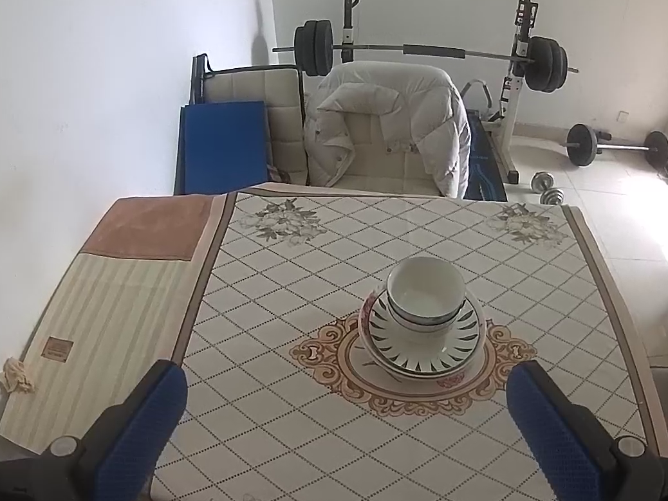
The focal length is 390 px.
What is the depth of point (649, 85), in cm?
208.3
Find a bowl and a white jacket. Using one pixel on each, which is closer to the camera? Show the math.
Bowl: pixel (425, 291), depth ≈ 57.7 cm
White jacket: pixel (418, 105), depth ≈ 126.1 cm
Depths: 57.7 < 126.1
Answer: bowl
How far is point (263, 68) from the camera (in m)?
1.311
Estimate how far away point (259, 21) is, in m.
1.931
